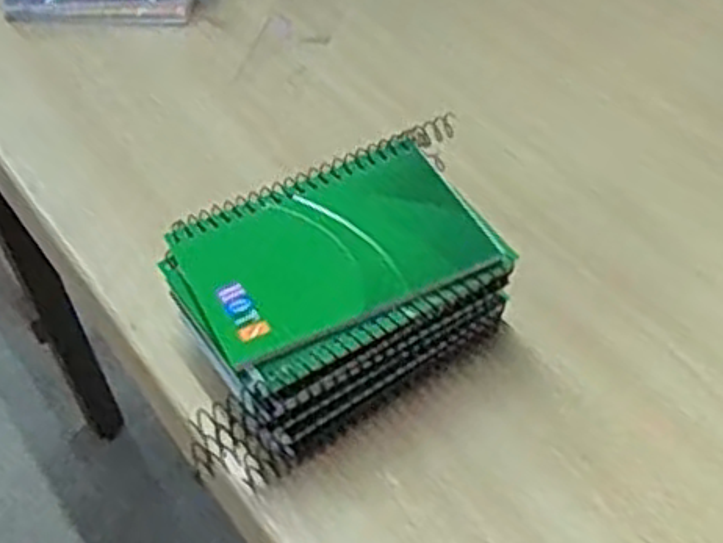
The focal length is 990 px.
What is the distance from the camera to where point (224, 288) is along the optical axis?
0.427 meters

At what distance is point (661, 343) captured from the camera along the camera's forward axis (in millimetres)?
528

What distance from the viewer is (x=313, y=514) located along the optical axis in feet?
1.483

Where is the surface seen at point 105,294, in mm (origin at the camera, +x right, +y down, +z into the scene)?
(-144, 13, 550)

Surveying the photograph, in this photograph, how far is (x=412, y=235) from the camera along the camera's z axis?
450 mm

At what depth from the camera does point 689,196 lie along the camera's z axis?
0.595 m

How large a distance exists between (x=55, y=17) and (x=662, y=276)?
43.6 cm

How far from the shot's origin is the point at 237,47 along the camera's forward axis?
2.179ft

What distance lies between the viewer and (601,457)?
0.476m

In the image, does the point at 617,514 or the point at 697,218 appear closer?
the point at 617,514

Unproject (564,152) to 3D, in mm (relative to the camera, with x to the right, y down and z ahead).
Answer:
(121, -72, 607)

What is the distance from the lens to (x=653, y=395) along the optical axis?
0.506 m

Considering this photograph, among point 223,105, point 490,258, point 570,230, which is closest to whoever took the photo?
point 490,258

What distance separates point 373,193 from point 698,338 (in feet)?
0.632

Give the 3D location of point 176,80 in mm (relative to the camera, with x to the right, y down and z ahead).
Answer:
(-124, -128, 651)

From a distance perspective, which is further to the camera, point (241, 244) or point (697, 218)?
point (697, 218)

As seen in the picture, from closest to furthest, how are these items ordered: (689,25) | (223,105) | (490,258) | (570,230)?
(490,258) < (570,230) < (223,105) < (689,25)

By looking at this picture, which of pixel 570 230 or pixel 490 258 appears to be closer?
pixel 490 258

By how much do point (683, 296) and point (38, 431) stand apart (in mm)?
1246

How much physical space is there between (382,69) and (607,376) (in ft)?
0.857

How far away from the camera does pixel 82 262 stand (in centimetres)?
54.3

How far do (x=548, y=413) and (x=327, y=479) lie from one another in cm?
11.0

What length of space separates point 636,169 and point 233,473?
0.314 m
